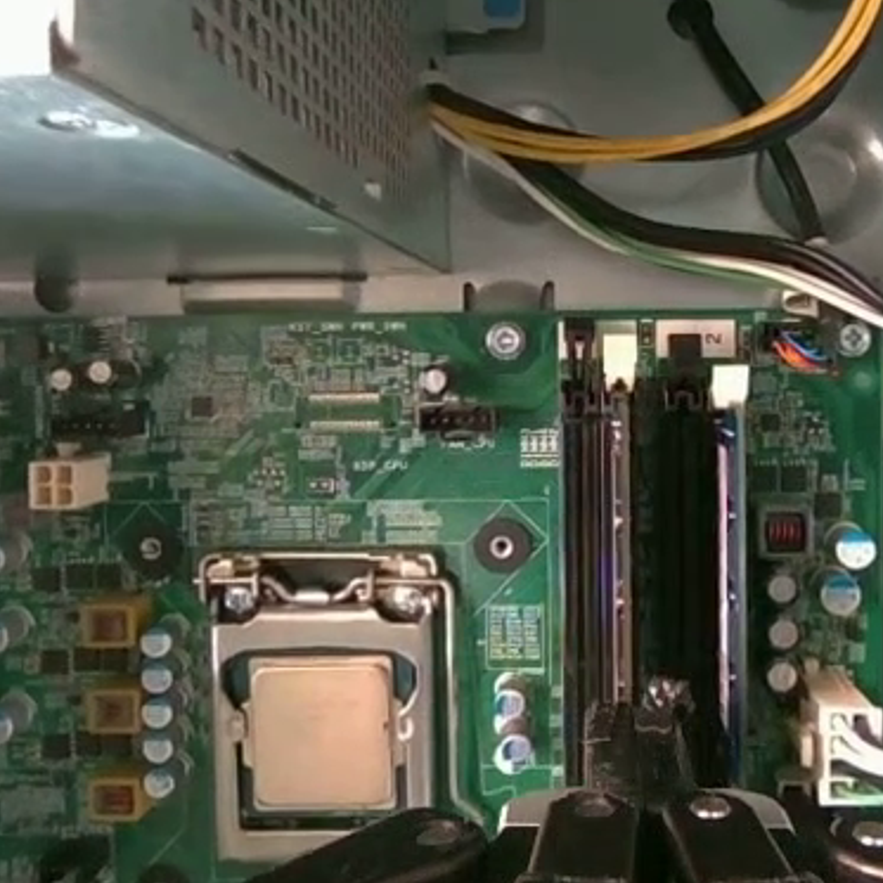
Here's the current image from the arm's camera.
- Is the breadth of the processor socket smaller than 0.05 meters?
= yep
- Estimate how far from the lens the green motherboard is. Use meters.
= 0.198
